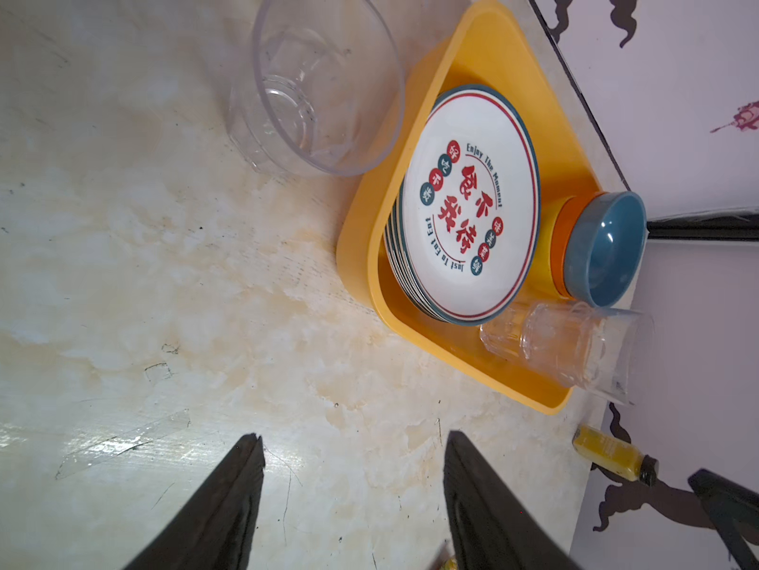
[request] From the camera's perspective on the wrist, up or down to point at the white plate at (473, 185)?
[A] up [B] down
[reply] [A] up
[request] Self-check: in my camera frame, up or down to aim at the yellow bowl at (485, 54)?
[A] down [B] up
[reply] [B] up
[request] Left/right offset of the yellow bowl at (485, 54) with respect to the end effector?
[A] 119mm left [B] 119mm right
[reply] [B] 119mm right
